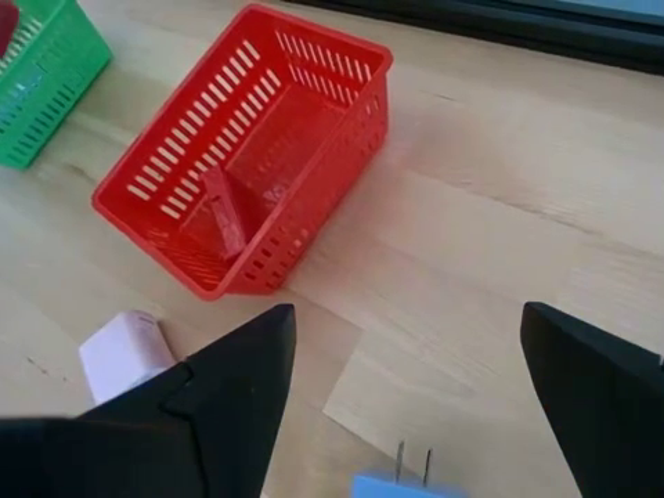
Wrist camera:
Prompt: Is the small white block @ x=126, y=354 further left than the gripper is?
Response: yep

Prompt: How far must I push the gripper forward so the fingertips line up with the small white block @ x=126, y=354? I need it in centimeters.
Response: Approximately 11.1 centimeters.

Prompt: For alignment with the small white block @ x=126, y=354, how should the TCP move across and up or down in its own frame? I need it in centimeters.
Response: 14.5 centimeters left, 8.6 centimeters down.

